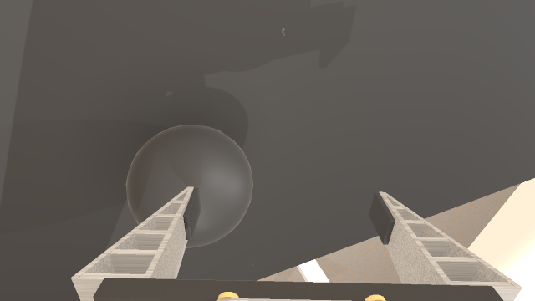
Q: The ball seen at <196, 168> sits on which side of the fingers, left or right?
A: left
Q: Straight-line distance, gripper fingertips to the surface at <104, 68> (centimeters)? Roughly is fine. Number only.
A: 11
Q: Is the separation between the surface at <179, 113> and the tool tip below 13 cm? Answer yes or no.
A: yes
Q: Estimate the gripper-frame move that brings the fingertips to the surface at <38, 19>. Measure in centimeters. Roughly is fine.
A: left by 10, then up by 7, then forward by 4
